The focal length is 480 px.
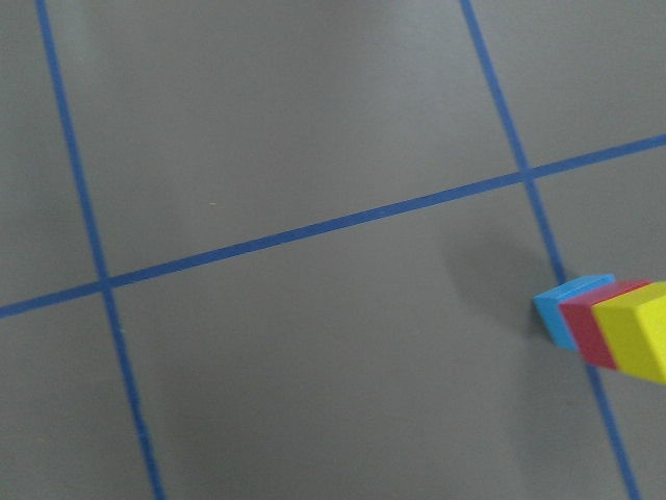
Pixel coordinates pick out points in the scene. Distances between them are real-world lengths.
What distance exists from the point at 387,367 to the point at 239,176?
0.718ft

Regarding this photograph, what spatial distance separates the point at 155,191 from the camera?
0.447m

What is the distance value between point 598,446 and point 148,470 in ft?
1.295

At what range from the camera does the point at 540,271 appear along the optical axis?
432 millimetres

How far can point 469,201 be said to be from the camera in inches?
17.28

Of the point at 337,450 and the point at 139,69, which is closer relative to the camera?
the point at 337,450

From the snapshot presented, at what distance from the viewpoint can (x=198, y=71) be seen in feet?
1.494

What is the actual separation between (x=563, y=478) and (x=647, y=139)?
0.313 metres

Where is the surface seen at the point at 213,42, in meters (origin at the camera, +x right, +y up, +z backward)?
(-0.113, 0.199, -0.457)

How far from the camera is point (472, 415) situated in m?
0.423

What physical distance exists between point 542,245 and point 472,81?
16.3 cm

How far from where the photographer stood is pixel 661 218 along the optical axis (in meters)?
0.433

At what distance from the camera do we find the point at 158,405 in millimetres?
430

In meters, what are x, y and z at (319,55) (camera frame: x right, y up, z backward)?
(-0.012, 0.184, -0.454)

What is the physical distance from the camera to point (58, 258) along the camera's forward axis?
444 mm

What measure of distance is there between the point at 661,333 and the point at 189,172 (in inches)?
15.15

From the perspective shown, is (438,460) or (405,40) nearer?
(438,460)

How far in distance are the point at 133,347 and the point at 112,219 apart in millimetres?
119

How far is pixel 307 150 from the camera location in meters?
0.447

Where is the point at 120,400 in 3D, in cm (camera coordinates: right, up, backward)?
(-19.0, -13.3, -43.2)
